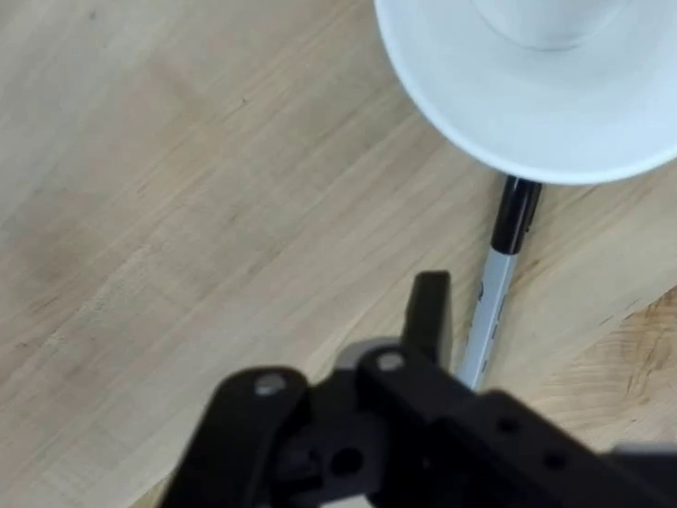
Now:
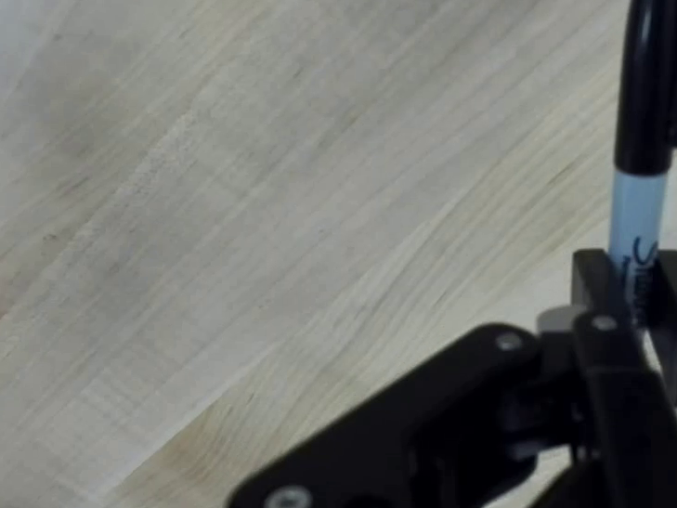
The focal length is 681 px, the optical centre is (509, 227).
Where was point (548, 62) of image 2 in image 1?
[430, 210]
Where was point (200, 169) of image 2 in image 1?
[152, 290]
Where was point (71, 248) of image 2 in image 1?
[39, 354]
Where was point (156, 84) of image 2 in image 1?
[117, 225]
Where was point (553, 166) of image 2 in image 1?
hidden
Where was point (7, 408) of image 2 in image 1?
out of view
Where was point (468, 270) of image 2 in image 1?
hidden
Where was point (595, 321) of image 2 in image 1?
on the gripper
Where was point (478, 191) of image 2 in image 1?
[381, 305]
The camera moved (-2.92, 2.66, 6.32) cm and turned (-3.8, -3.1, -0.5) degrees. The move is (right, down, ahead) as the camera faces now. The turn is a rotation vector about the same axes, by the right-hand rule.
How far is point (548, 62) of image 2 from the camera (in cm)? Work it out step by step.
In image 1: (430, 210)
Lens distortion: small
With the camera's turn undone = (430, 210) rotated by (3.8, 3.1, 0.5) degrees = (467, 164)
Parallax in y = 164 - 62 = 102 px
Pixels from centre = 164 - 227 = -63 px
Depth = (focal length · move down - pixels from centre · move ahead) / parallax = (681 · 2.66 - (-63) · 6.32) / 102 = (1811.46 - (-398.16)) / 102 = 2209.62 / 102 = 21.7 cm
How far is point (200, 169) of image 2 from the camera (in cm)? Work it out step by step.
In image 1: (152, 290)
Lens distortion: small
With the camera's turn undone = (152, 290) rotated by (3.8, 3.1, 0.5) degrees = (199, 241)
Parallax in y = 241 - 169 = 72 px
Pixels from centre = 241 - 227 = 14 px
Depth = (focal length · move down - pixels from centre · move ahead) / parallax = (681 · 2.66 - 14 · 6.32) / 72 = (1811.46 - 88.48) / 72 = 1722.98 / 72 = 23.9 cm
